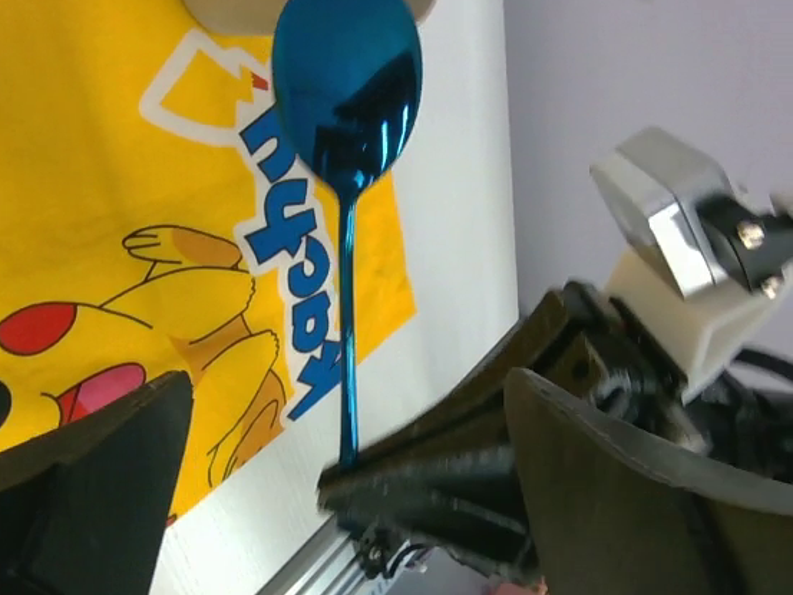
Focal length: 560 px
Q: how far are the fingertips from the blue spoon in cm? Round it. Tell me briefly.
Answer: It's 9 centimeters.
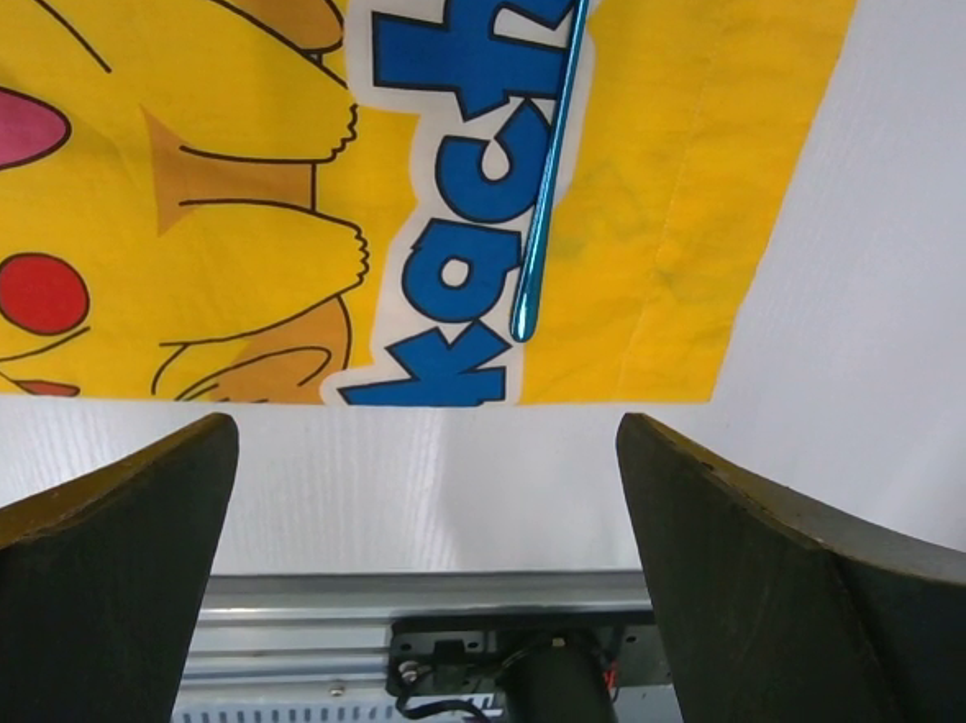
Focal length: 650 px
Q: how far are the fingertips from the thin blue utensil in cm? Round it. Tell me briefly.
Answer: It's 13 centimeters.
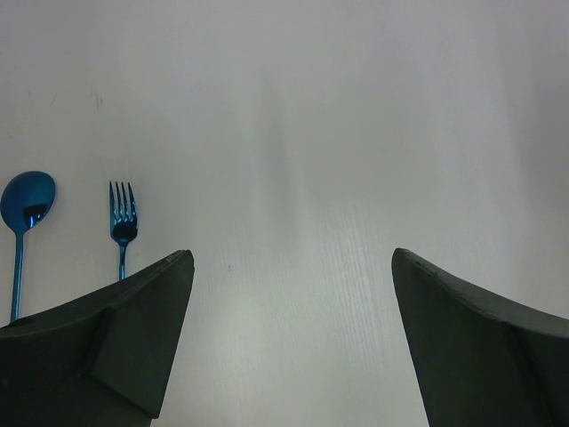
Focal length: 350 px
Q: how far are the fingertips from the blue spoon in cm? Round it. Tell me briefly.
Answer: It's 28 centimeters.
